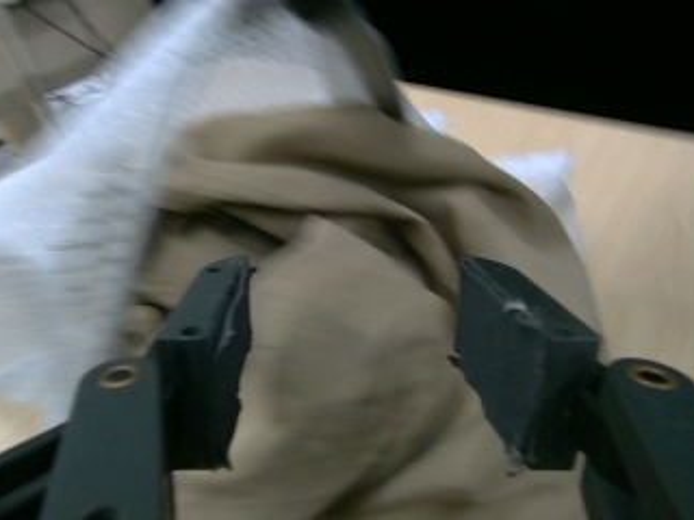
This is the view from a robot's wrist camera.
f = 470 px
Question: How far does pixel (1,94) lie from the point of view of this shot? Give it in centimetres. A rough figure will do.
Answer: 131

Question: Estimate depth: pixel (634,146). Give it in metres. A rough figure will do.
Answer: 0.40

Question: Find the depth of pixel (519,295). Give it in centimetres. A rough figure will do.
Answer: 9

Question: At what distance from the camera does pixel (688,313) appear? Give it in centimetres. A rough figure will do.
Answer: 27

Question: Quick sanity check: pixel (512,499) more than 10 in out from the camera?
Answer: no

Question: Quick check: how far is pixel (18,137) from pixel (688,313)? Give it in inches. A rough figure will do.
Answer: 76

